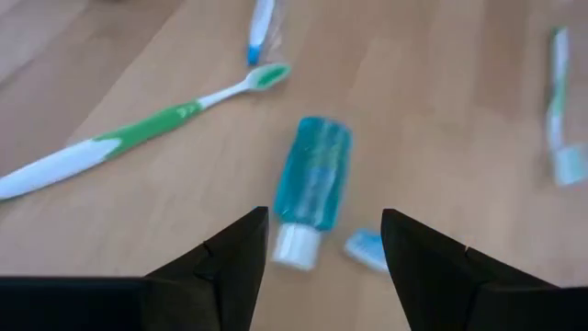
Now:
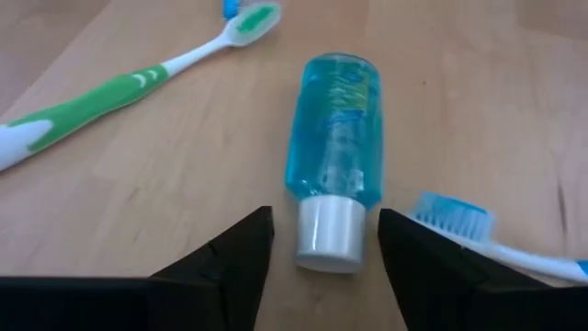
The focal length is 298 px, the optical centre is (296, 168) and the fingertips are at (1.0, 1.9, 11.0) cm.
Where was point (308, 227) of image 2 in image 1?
[285, 243]
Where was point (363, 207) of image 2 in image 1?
[320, 233]
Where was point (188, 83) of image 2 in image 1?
[216, 115]
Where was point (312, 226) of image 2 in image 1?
[287, 242]
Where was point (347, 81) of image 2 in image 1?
[327, 142]
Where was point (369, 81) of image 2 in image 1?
[343, 144]
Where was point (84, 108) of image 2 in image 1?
[142, 131]
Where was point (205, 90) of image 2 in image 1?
[227, 122]
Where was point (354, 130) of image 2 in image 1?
[323, 183]
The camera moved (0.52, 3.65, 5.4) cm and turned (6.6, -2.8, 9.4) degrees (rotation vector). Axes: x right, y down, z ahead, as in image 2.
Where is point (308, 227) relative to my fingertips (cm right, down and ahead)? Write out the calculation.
Match in image 1: (285, 243)
Lens distortion: small
Without the rotation = (285, 243) rotated by (-6.6, 2.8, -9.4) degrees = (315, 280)
Parallax in y = 280 - 227 = 53 px
Pixels from centre = 280 - 168 = 112 px
Depth = (focal length × move down - pixels from centre × move ahead) / parallax = (298 × 3.65 - 112 × 5.4) / 53 = (1087.7 - 604.8) / 53 = 482.9 / 53 = 9.1 cm
Right of the camera = (x - centre x) × depth / focal length = (308 - 296) × 9.1 / 298 = 0.4 cm
Down from the camera = (y - centre y) × depth / focal length = (227 - 168) × 9.1 / 298 = 1.8 cm
From the fingertips = (right, down, depth) - fingertips = (0.4, 1.8, 9.1) - (1.0, 1.9, 11.0) = (-0.6, -0.1, -1.9) cm
Would closing now pinch that exact spot? yes
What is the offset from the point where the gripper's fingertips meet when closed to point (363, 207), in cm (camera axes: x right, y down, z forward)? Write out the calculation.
Match in image 1: (320, 233)
Lens distortion: small
Without the rotation = (320, 233) rotated by (-6.6, 2.8, -9.4) degrees = (349, 264)
Parallax in y = 264 - 207 = 57 px
Pixels from centre = 264 - 168 = 96 px
Depth = (focal length × move down - pixels from centre × move ahead) / parallax = (298 × 3.65 - 96 × 5.4) / 57 = (1087.7 - 518.4) / 57 = 569.3 / 57 = 10.0 cm
Right of the camera = (x - centre x) × depth / focal length = (363 - 296) × 10.0 / 298 = 2.2 cm
Down from the camera = (y - centre y) × depth / focal length = (207 - 168) × 10.0 / 298 = 1.3 cm
From the fingertips = (right, down, depth) - fingertips = (2.2, 1.3, 10.0) - (1.0, 1.9, 11.0) = (1.2, -0.6, -1.0) cm
Would closing now pinch that exact spot? yes
